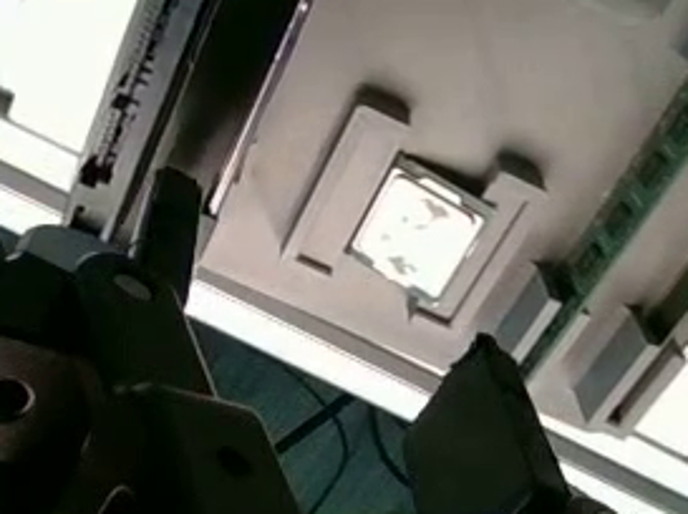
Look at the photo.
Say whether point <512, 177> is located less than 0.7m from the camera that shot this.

Yes

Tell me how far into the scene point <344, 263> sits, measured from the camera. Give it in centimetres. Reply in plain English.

The depth of point <344, 263> is 33.2cm.

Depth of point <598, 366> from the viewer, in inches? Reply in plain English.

The z-distance from the camera to point <598, 366> is 13.4in.

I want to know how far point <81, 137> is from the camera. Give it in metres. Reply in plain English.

The range from the camera to point <81, 137> is 0.324m.

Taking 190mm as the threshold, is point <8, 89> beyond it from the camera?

Yes

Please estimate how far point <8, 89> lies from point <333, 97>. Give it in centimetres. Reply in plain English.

Straight-line distance, point <8, 89> to point <333, 97>: 10.4cm.

